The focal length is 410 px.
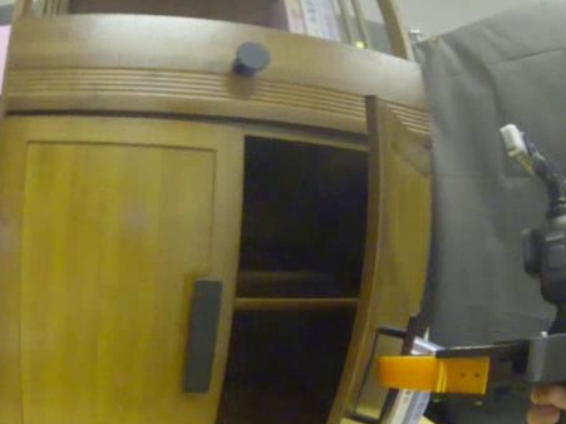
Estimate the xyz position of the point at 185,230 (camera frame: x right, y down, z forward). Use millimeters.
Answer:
(-108, 23, 434)

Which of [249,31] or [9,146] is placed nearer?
[9,146]

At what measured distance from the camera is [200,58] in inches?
17.89

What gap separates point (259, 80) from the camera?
48.4cm

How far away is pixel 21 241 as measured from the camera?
0.36 metres

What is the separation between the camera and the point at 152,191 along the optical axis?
0.42 metres

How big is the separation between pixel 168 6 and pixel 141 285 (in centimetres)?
77.5

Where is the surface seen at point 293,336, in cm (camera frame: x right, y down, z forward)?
(3.8, 31.1, 88.1)

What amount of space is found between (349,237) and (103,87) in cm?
53.9

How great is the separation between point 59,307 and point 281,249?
20.91 inches

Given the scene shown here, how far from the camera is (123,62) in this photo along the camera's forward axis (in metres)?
0.42

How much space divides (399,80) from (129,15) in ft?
1.27

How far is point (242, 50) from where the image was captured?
18.12 inches

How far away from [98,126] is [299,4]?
59.9cm

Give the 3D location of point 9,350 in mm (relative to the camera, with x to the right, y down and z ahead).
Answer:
(-298, 183, 350)

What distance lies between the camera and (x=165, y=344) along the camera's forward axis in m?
0.42

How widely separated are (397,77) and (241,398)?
0.67 m

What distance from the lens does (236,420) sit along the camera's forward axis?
58.2cm

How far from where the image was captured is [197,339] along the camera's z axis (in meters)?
0.42

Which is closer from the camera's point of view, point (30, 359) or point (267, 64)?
point (30, 359)
